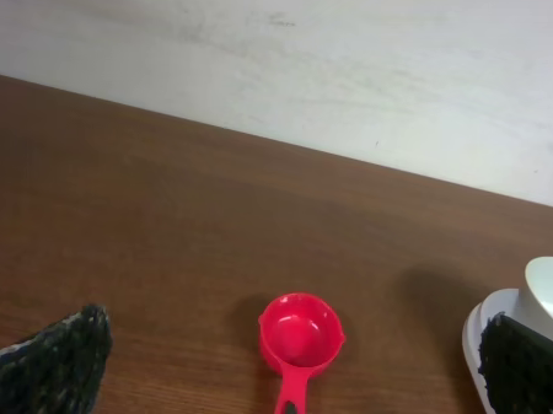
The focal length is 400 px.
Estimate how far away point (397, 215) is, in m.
0.51
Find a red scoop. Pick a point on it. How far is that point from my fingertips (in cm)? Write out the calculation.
Where the fingertips would meet: at (299, 334), depth ≈ 9.5 cm
Red scoop: at (304, 338), depth ≈ 29.7 cm
Ahead = object depth - fingertip depth = 29.7 - 9.5 = 20.2 cm
Right of the fingertips ≈ 0.2 cm
Down from the fingertips ≈ 7.4 cm
Straight-line distance = sqrt(ahead^2 + right^2 + down^2) = sqrt(20.2^2 + 0.2^2 + 7.4^2) = 21.5 cm
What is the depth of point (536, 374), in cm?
7.5
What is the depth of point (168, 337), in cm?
27.8
